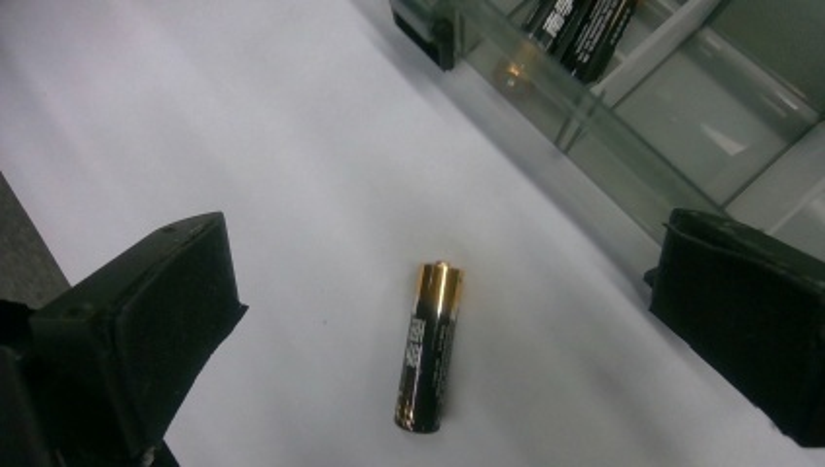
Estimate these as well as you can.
How long does the cylindrical battery at x=423, y=386 measure from end to end?
A) 10 cm B) 5 cm
Answer: B)
Quick one: is the cylindrical battery at x=423, y=386 under 2.9 cm wide?
A) No B) Yes
Answer: B)
